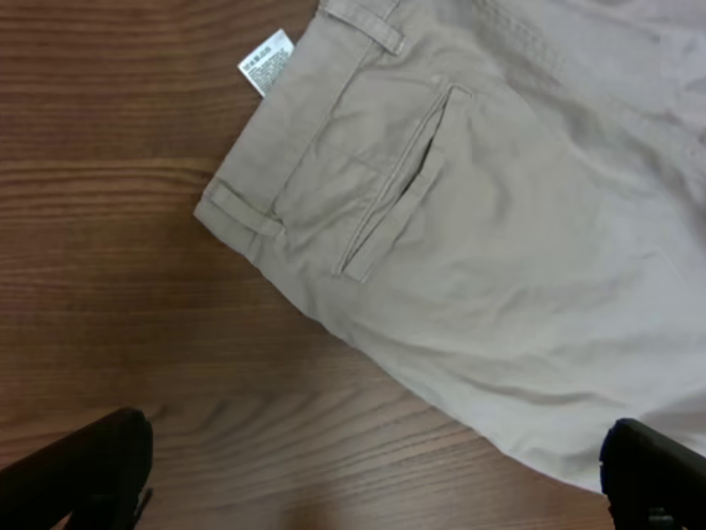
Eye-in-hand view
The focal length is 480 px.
viewer distance to the point at column 700, row 330: 35.6 cm
viewer distance to the point at column 499, row 33: 31.4 cm
viewer distance to the point at column 494, row 212: 33.1 cm
viewer distance to the point at column 552, row 61: 31.9 cm
